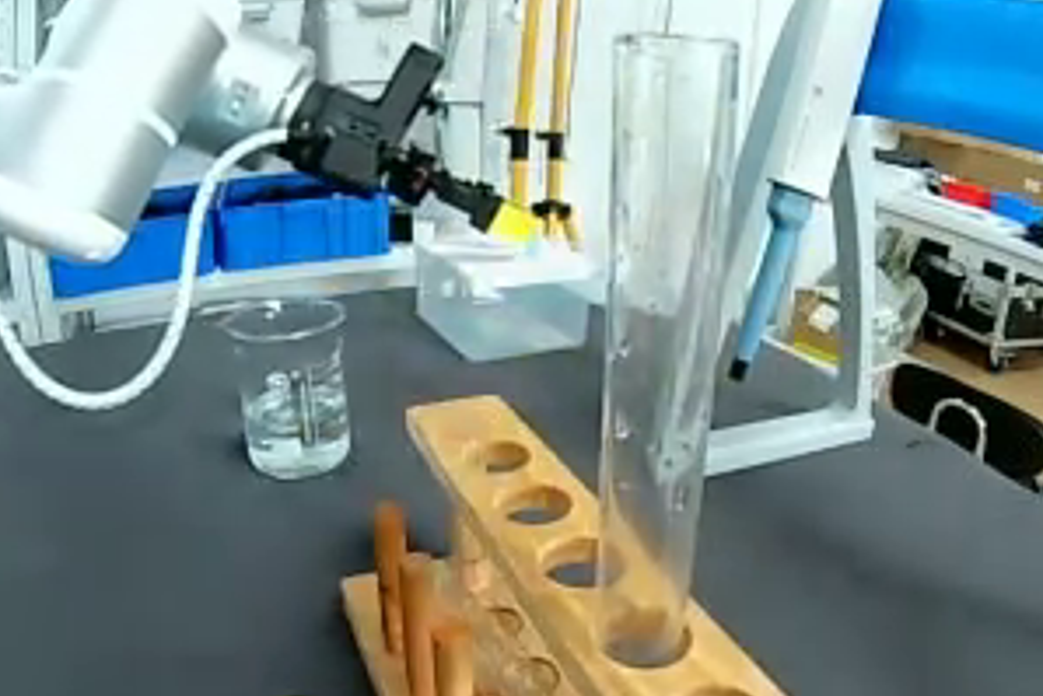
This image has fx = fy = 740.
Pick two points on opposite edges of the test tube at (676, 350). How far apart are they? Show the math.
True span ~ 1.9 cm
Edges: (607, 348), (719, 352)
Span in the image = sqrt((719 - 607)**2 + (352 - 348)**2) = 112 px
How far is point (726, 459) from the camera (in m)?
0.41
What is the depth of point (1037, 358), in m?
3.17
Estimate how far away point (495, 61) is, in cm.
163.0
